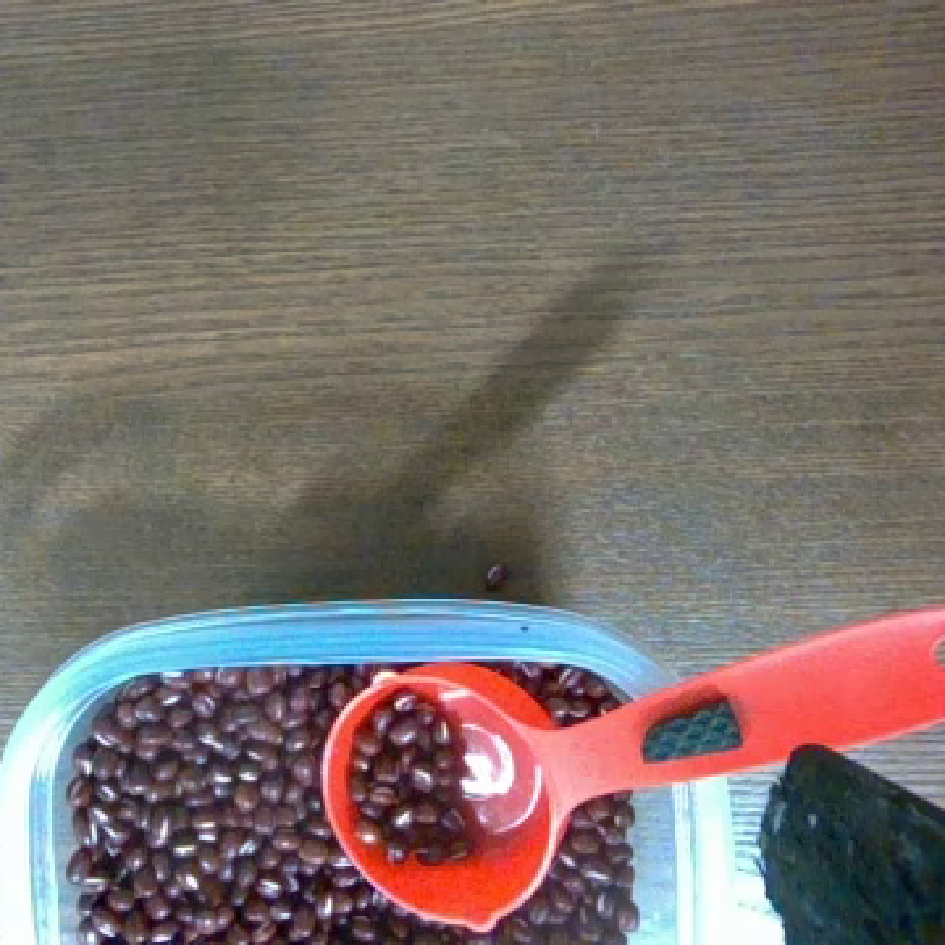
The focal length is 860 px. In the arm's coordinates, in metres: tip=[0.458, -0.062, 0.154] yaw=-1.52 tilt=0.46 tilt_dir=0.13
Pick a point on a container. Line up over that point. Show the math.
Container: pixel (376, 631)
Where the gripper would land: (392, 643)
Offset right in the picture ≈ -0.004 m
Offset up in the picture ≈ 0.002 m
Picture right, in the arm's axes = (cos(yaw), sin(yaw)) = (cos(-1.52), sin(-1.52)) = (0.051, -0.999)
Picture up, in the arm's axes = (-sin(yaw), cos(yaw)) = (0.999, 0.051)
Move = offset right * picture right + offset up * picture up = -0.004 * (0.051, -0.999) + 0.002 * (0.999, 0.051) = (0.002, 0.004) m
Target = tip + move = (0.458, -0.062) + (0.002, 0.004) = (0.460, -0.058) m
Length of the move = sqrt(0.002^2 + 0.004^2) = 0.004 m
Lined up to begin with (within 0.02 m)? 0.004 < 0.02, so yes
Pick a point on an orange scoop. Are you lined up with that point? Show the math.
Orange scoop: pixel (857, 686)
Where the gripper would land: (392, 643)
Offset right in the picture ≈ 0.077 m
Offset up in the picture ≈ 0.000 m
Picture right, in the arm's axes = (cos(yaw), sin(yaw)) = (cos(-1.52), sin(-1.52)) = (0.051, -0.999)
Picture up, in the arm's axes = (-sin(yaw), cos(yaw)) = (0.999, 0.051)
Move = offset right * picture right + offset up * picture up = 0.077 * (0.051, -0.999) + 0.000 * (0.999, 0.051) = (0.004, -0.077) m
Target = tip + move = (0.458, -0.062) + (0.004, -0.077) = (0.462, -0.139) m
Length of the move = sqrt(0.004^2 + (-0.077)^2) = 0.077 m
Lined up (within 0.02 m)? 0.077 >= 0.02, so no
